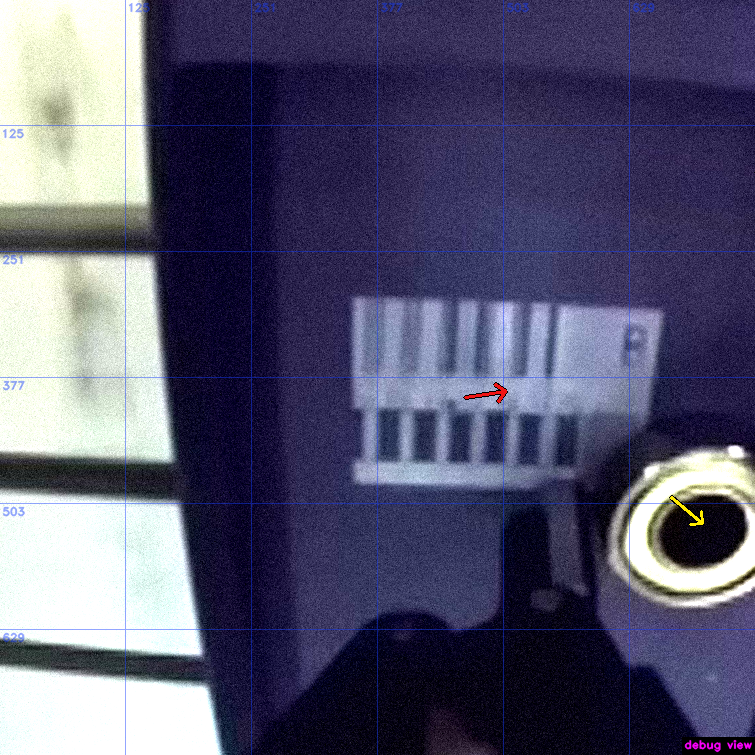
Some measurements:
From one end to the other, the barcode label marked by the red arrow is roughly 5.0 cm.
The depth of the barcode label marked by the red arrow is 17.2 cm.
